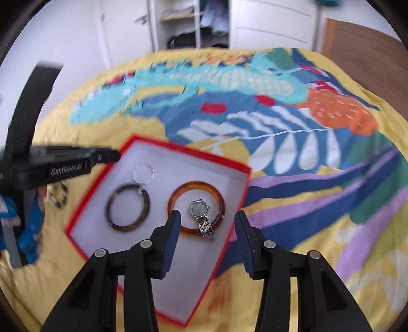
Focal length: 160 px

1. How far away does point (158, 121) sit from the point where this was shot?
About 316 mm.
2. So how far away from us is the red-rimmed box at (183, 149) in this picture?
About 224 mm.
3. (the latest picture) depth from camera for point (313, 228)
About 165 mm.
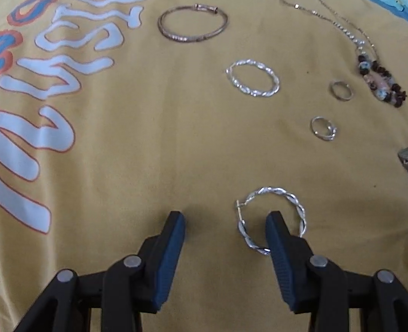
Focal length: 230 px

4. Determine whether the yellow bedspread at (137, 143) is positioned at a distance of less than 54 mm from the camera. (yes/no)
No.
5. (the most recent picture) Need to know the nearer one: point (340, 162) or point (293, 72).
Point (340, 162).
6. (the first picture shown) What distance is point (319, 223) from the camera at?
About 166 mm.
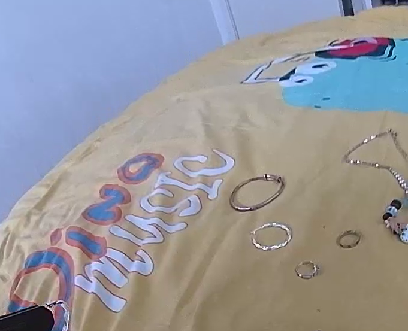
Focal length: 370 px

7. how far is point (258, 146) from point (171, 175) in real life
About 134 mm.
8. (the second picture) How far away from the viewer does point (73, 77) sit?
About 150 mm.
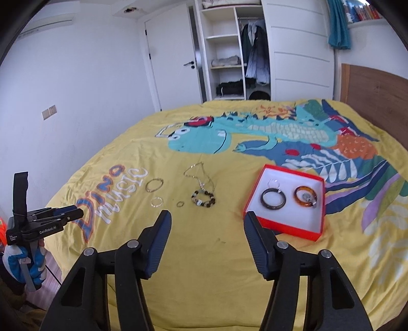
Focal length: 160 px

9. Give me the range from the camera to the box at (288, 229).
About 309 mm.
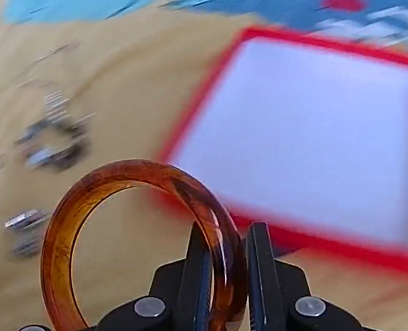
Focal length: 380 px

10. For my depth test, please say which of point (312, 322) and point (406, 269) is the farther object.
Point (406, 269).
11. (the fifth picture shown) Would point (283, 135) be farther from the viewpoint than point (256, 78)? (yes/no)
No.
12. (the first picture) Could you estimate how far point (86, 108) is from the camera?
About 425 mm.
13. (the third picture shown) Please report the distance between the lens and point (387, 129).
About 457 mm.
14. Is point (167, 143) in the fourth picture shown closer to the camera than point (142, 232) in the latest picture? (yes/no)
No.
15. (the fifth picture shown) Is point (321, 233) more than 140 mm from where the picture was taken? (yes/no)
Yes.
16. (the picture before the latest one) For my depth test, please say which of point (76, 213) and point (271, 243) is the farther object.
Point (76, 213).
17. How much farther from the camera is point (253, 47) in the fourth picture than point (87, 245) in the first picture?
1023 mm.
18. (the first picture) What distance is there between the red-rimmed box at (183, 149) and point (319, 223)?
About 221 mm.
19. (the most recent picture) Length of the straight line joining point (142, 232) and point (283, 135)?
About 142 mm.
